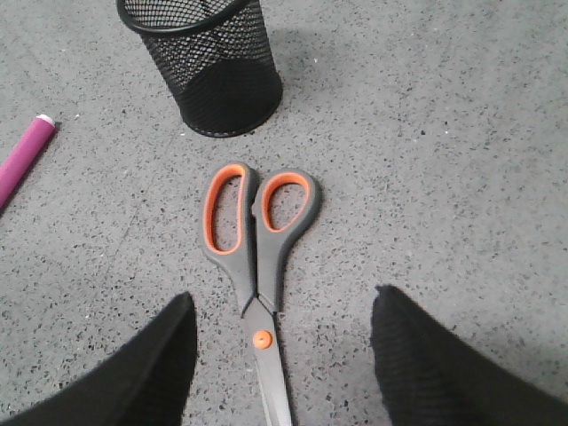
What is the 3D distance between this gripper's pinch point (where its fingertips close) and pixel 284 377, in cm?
12.4

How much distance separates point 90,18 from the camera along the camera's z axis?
438 mm

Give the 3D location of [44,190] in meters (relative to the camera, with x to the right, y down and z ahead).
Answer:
(-0.180, -0.010, 0.325)

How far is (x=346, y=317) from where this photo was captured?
0.779 ft

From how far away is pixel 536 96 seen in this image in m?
0.292

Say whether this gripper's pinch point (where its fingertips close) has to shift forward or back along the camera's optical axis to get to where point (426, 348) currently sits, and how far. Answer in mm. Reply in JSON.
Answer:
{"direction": "back", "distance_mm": 36}

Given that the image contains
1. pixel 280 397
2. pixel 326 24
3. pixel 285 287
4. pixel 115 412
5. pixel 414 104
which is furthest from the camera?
pixel 326 24

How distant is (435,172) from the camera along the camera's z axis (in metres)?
0.275

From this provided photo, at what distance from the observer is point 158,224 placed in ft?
0.956

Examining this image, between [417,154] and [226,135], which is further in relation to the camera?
[226,135]

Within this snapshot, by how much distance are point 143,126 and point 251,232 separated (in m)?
0.142

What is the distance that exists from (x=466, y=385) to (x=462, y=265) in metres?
0.185

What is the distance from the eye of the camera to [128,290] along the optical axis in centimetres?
26.9

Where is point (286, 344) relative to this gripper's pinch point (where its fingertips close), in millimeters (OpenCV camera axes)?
(-1, 44, 118)

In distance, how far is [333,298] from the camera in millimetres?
244

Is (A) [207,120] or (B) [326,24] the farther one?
(B) [326,24]

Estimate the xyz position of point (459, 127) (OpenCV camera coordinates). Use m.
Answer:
(0.114, -0.051, 0.290)

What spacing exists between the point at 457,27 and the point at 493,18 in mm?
29

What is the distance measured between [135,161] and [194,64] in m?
0.096

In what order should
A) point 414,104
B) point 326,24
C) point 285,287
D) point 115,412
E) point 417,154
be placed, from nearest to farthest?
point 115,412, point 285,287, point 417,154, point 414,104, point 326,24

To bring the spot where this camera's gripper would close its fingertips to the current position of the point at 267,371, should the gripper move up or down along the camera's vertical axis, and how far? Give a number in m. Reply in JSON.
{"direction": "down", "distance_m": 0.055}

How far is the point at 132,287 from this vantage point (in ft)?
0.885

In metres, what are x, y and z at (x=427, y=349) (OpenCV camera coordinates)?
(0.026, 0.027, 0.081)

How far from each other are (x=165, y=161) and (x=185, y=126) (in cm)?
3.4

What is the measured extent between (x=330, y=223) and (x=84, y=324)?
160mm

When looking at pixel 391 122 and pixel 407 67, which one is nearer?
pixel 391 122

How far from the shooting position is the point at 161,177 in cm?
31.2
